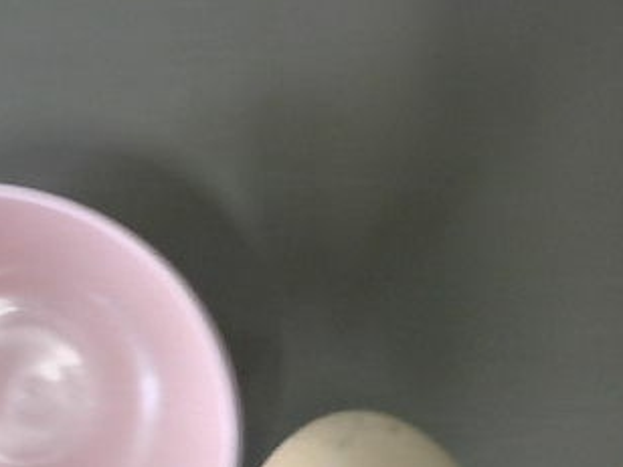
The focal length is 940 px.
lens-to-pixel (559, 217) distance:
11.4 inches
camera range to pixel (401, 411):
11.5 inches
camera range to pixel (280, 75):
11.1 inches
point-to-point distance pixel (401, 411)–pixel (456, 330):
1.2 inches
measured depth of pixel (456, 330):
11.5 inches
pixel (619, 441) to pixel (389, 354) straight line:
3.2 inches
